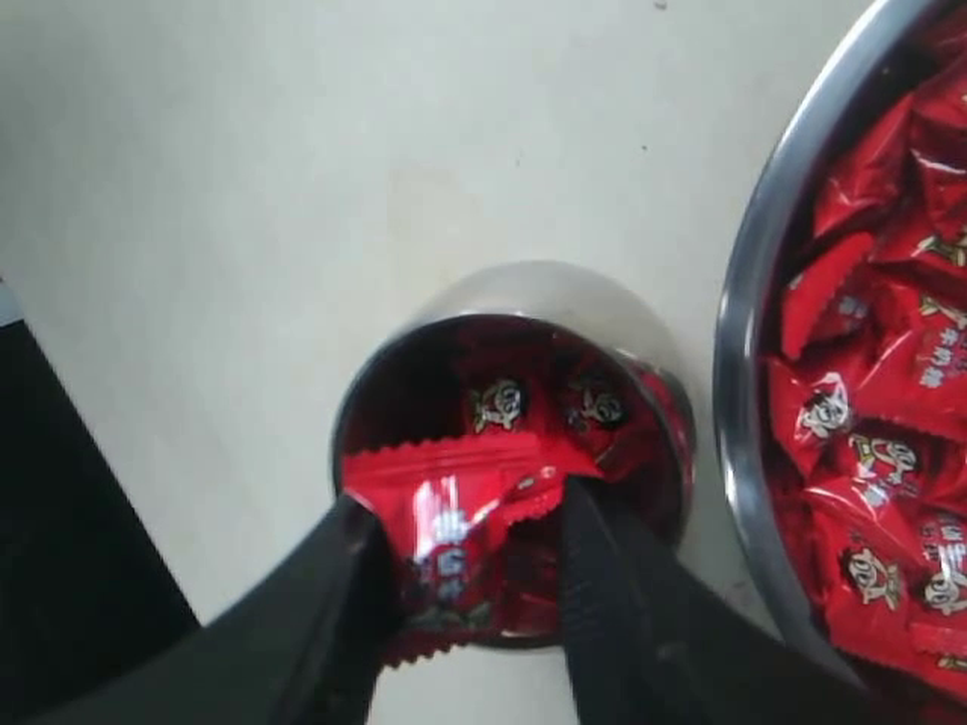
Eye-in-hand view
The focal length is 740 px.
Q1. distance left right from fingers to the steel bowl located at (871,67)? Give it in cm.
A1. 7.8 centimetres right.

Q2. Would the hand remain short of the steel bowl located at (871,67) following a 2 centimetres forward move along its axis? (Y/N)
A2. Y

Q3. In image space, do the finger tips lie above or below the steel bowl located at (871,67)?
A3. Below.

